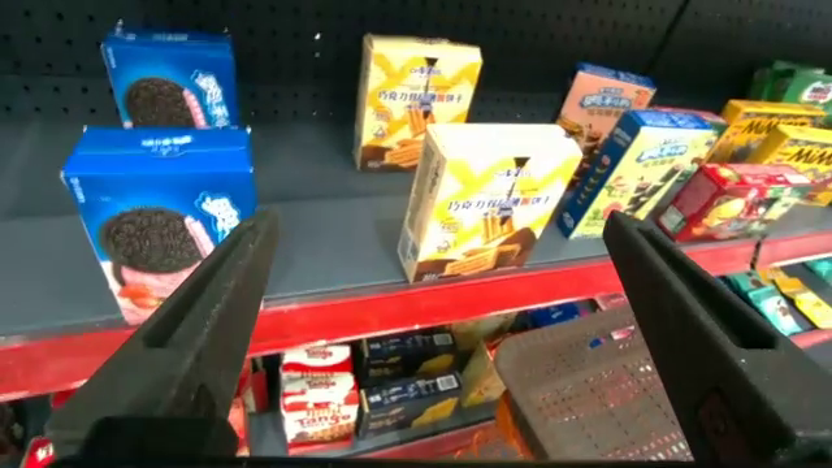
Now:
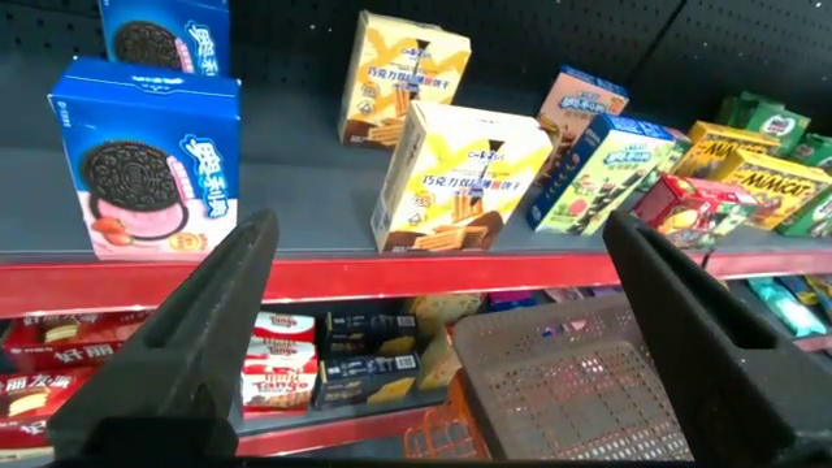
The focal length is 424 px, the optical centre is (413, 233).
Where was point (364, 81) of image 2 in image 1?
[375, 106]
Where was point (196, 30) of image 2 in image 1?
[203, 79]
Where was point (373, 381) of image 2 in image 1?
[416, 405]
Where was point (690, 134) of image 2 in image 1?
[724, 114]
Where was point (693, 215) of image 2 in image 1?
[740, 203]
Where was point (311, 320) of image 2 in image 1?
[347, 349]
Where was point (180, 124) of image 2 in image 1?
[193, 183]
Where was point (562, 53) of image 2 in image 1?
[576, 48]
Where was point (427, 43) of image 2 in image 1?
[435, 60]
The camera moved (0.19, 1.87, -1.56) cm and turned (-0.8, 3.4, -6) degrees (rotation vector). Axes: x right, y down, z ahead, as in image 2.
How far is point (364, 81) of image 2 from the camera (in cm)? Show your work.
Same point in image 1: (375, 106)
Lens distortion: small
Corrected for the turn = (375, 106) rotated by (0.8, -3.4, 6) degrees = (363, 94)
Parallax in y = 94 - 81 = 13 px
Pixels from centre = 94 - 233 = -139 px
Depth = (focal length * move down - pixels from centre * move ahead) / parallax = (424 * 1.87 - (-139) * (-1.56)) / 13 = (792.88 - 216.84) / 13 = 576.04 / 13 = 44.3 cm
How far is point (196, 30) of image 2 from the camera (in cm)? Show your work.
Same point in image 1: (203, 79)
Lens distortion: small
Corrected for the turn = (203, 79) rotated by (0.8, -3.4, 6) degrees = (188, 44)
Parallax in y = 44 - 30 = 14 px
Pixels from centre = 44 - 233 = -189 px
Depth = (focal length * move down - pixels from centre * move ahead) / parallax = (424 * 1.87 - (-189) * (-1.56)) / 14 = (792.88 - 294.84) / 14 = 498.04 / 14 = 35.6 cm
